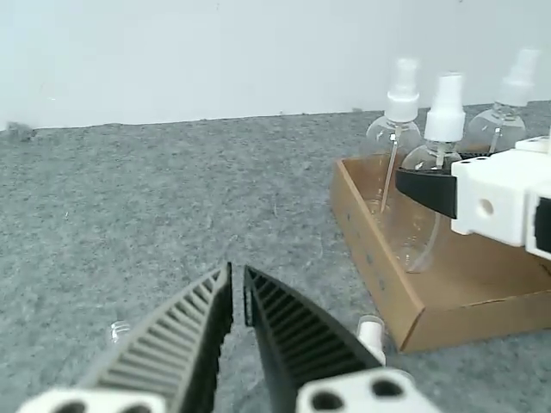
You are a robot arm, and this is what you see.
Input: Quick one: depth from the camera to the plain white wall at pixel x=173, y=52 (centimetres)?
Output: ~41.7 centimetres
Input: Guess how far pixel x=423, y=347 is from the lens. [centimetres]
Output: ~25.4 centimetres
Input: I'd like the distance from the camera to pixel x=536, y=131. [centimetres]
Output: ~47.8 centimetres
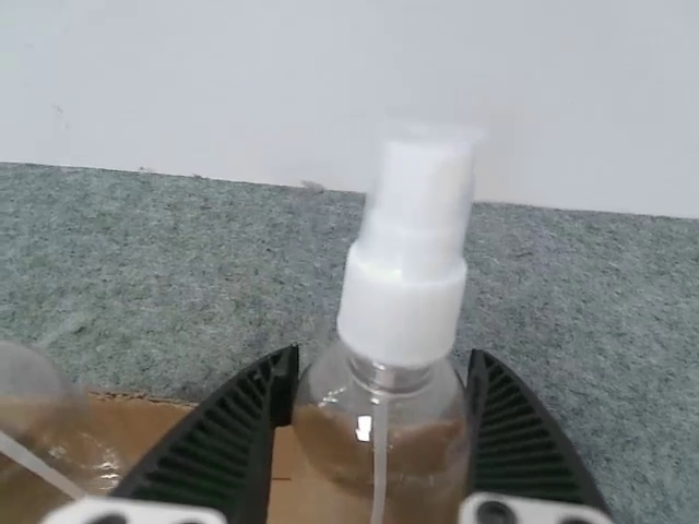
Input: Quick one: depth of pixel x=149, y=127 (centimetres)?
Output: ~34.1 centimetres
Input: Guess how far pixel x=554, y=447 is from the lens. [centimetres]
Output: ~8.9 centimetres
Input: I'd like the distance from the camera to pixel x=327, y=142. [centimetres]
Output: ~33.9 centimetres
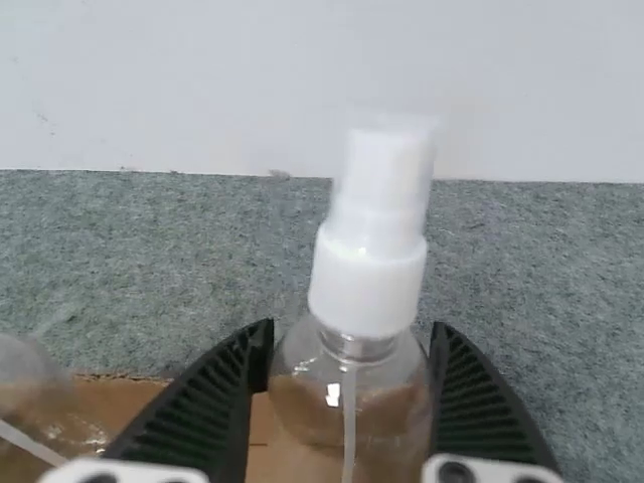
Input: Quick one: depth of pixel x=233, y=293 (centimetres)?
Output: ~29.9 centimetres
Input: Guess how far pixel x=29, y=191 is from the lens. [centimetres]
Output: ~36.2 centimetres
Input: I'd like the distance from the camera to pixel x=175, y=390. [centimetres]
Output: ~9.3 centimetres
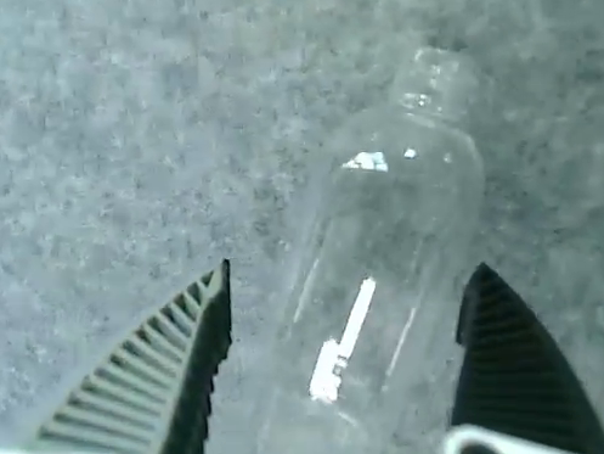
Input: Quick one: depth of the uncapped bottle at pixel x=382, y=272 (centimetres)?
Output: ~16.1 centimetres
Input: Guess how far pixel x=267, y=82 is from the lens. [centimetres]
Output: ~16.3 centimetres
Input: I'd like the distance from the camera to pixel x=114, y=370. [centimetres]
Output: ~9.3 centimetres
